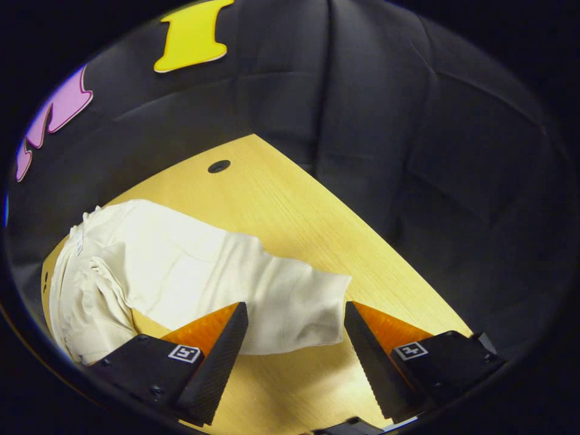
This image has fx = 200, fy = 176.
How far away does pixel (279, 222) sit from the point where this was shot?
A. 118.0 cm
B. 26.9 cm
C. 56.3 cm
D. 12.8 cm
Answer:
B. 26.9 cm
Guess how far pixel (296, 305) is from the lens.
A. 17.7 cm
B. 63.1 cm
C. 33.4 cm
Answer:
A. 17.7 cm
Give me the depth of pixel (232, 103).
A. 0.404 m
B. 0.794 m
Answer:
A. 0.404 m
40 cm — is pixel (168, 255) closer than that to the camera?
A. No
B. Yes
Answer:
B. Yes
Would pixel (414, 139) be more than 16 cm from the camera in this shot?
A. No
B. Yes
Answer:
B. Yes
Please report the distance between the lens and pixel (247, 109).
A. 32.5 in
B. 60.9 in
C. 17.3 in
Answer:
C. 17.3 in
